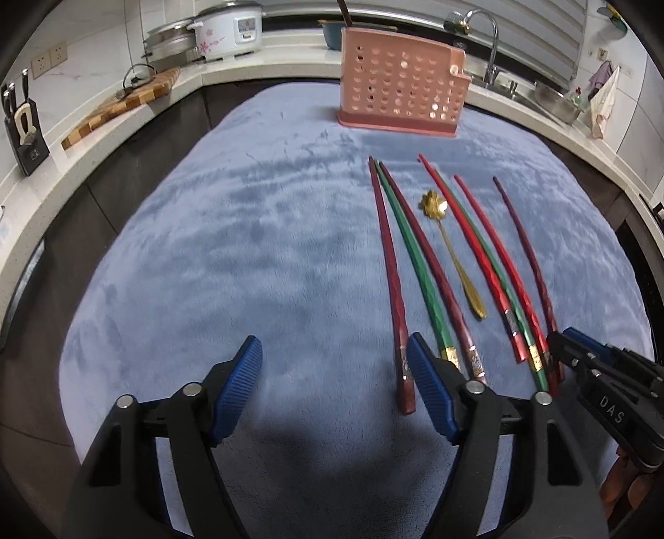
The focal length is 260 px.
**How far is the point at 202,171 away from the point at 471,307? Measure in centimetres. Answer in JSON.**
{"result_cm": 29.3}

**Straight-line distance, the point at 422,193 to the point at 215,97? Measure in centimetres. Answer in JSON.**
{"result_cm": 65.9}

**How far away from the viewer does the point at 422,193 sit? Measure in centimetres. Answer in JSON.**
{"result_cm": 22.7}

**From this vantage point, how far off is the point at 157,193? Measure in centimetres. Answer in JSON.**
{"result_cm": 22.9}

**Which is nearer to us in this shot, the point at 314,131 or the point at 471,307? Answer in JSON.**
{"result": "point at 471,307"}

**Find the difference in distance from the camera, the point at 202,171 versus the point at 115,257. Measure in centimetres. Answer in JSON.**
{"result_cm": 7.6}

